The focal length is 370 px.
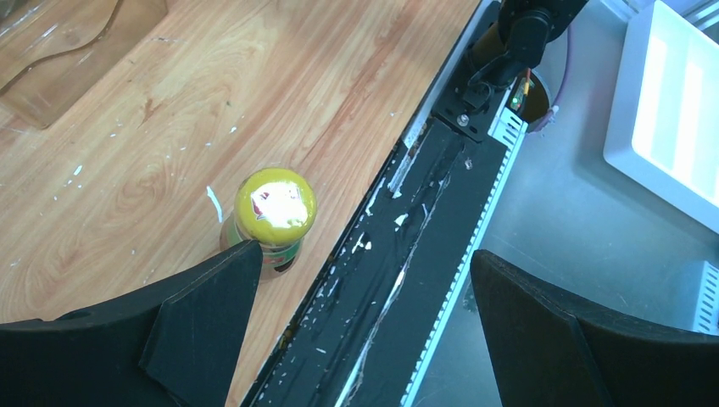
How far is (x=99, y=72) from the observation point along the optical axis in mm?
310

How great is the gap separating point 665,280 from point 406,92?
42.5 cm

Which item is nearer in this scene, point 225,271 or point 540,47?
point 225,271

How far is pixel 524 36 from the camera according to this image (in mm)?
335

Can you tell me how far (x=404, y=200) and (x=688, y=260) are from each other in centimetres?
43.4

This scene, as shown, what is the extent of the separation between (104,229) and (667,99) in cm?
68.0

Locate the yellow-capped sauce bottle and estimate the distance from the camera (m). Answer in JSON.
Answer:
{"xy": [272, 206], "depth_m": 0.147}

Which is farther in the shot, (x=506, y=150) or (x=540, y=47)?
(x=506, y=150)

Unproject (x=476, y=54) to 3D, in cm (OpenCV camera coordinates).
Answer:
(12.4, -17.2, 41.1)

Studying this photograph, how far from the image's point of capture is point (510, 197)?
42.5cm

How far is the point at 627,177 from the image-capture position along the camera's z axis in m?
0.50

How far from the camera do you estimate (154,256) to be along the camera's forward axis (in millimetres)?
296

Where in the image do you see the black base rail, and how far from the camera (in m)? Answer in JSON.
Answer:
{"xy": [407, 246], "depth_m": 0.370}

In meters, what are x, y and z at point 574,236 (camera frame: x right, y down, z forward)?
(0.255, 0.035, 0.445)

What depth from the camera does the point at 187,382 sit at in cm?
9.2

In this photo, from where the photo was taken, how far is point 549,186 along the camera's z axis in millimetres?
448

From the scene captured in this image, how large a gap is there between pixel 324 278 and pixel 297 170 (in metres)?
0.10

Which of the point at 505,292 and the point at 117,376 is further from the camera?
the point at 505,292

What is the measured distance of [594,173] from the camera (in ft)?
1.57
